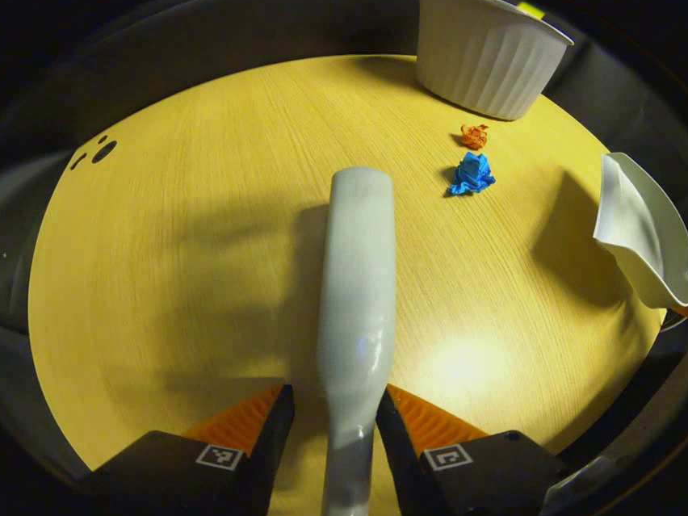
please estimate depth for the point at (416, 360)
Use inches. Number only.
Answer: 5.7
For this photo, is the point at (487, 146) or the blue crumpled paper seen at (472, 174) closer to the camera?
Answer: blue crumpled paper seen at (472, 174)
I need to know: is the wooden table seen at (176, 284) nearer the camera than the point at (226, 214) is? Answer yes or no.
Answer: yes
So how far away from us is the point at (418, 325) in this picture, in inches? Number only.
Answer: 6.0
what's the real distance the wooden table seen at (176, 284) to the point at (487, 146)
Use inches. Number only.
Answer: 13.3
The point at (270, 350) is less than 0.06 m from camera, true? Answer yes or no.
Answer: no
